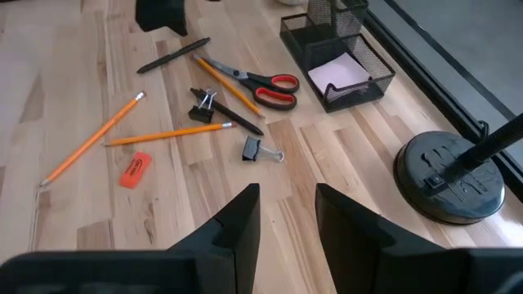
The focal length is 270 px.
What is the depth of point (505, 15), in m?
2.05
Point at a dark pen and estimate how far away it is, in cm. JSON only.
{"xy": [164, 60], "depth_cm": 45.3}
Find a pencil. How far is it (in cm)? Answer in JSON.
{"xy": [140, 95], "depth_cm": 41.2}
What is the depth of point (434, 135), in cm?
36.2
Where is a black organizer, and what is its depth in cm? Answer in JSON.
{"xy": [333, 29], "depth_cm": 43.2}
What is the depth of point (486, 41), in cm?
188.7
